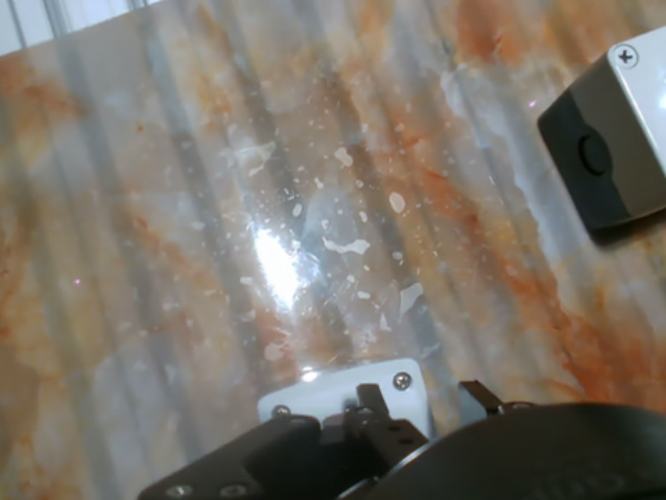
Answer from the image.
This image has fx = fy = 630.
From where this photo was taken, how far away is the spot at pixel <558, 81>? 36.7 cm
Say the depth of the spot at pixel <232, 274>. 33.6 cm
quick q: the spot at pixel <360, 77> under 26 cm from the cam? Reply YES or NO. NO
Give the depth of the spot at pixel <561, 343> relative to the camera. 34.3 cm
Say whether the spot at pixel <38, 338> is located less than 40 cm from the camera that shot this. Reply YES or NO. YES
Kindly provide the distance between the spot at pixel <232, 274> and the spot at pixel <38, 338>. 10.5 cm
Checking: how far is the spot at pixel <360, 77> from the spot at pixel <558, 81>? 11.5 cm
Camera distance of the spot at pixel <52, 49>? 34.9 cm
